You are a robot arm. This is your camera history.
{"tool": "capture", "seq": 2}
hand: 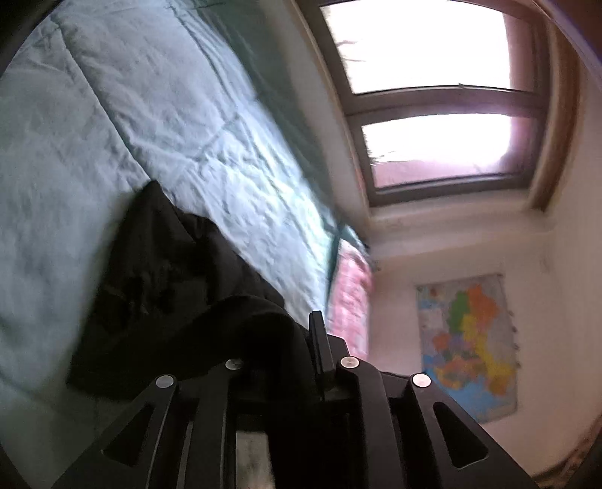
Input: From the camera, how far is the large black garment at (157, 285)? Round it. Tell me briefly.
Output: 23 cm, roughly.
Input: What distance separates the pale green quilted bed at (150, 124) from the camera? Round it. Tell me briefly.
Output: Approximately 26 cm.
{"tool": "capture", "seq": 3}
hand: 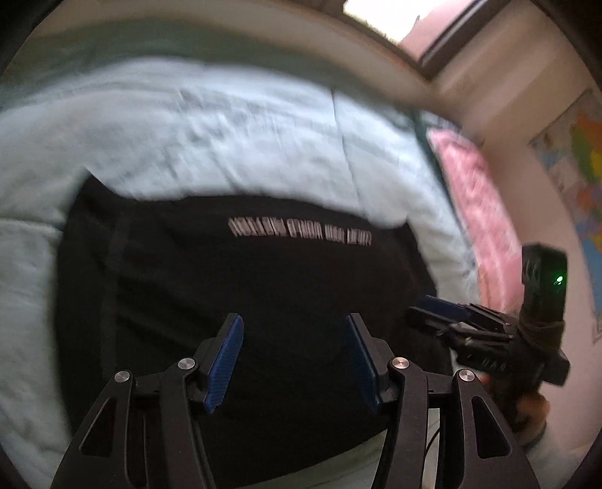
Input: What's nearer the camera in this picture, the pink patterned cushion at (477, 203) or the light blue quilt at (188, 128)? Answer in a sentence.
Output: Pretty sure it's the light blue quilt.
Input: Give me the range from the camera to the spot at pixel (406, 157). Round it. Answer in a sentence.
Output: That's 64 cm.
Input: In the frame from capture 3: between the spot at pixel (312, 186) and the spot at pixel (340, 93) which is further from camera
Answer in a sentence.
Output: The more distant is the spot at pixel (340, 93).
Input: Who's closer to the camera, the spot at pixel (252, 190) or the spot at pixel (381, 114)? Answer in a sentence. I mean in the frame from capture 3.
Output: Pretty sure it's the spot at pixel (252, 190).
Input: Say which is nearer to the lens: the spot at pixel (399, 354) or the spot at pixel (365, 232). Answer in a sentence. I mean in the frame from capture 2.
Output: The spot at pixel (399, 354) is in front.
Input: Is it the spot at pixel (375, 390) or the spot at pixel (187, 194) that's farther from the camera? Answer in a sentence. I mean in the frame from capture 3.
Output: The spot at pixel (187, 194) sits farther back.
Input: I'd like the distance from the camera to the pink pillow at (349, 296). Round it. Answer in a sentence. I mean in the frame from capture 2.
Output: That's 104 cm.
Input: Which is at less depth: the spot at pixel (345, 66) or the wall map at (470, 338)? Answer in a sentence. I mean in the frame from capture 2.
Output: It's the spot at pixel (345, 66).
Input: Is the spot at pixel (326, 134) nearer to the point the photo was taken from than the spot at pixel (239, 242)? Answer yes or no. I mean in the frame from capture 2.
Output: no
